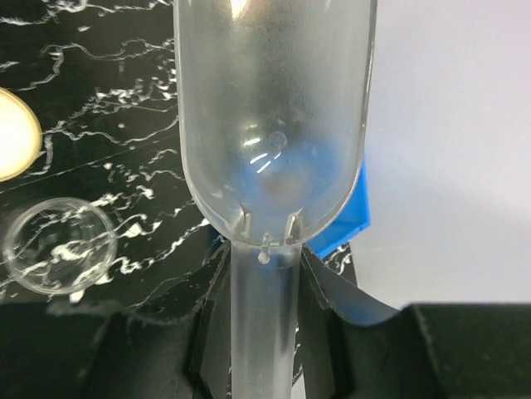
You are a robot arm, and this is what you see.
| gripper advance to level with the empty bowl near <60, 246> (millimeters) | 97 |
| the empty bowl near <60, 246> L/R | left |
